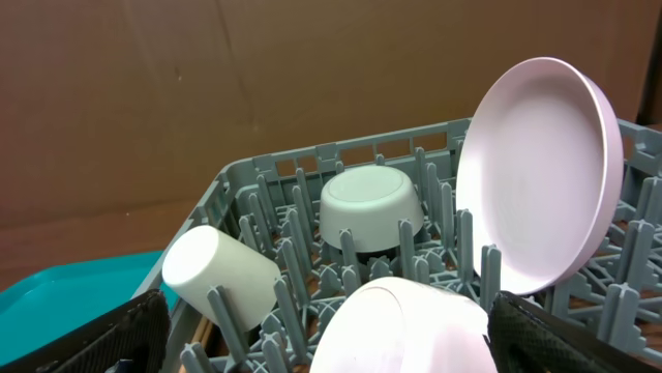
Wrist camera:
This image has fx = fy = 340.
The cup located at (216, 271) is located 0.202 meters from the end effector's fingertips.
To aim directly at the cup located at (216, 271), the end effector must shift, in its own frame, down.
